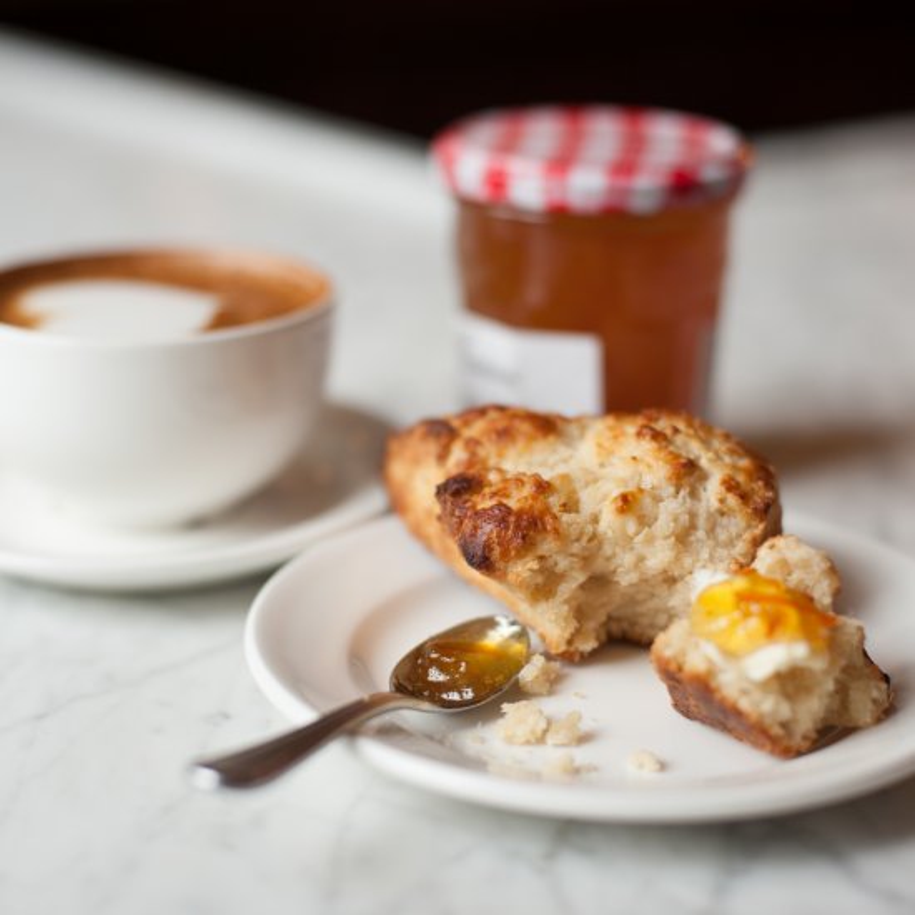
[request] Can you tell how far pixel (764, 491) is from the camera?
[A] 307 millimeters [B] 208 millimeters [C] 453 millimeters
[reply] [C] 453 millimeters
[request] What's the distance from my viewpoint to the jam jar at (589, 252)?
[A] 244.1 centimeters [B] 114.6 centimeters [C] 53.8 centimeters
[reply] [C] 53.8 centimeters
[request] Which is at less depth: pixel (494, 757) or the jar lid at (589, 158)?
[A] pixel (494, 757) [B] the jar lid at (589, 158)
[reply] [A] pixel (494, 757)
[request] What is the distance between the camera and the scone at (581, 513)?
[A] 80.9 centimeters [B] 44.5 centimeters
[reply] [B] 44.5 centimeters
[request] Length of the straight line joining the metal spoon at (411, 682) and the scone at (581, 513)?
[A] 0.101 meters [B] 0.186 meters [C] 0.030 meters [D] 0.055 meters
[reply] [D] 0.055 meters
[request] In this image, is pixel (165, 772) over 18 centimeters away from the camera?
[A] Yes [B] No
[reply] [A] Yes
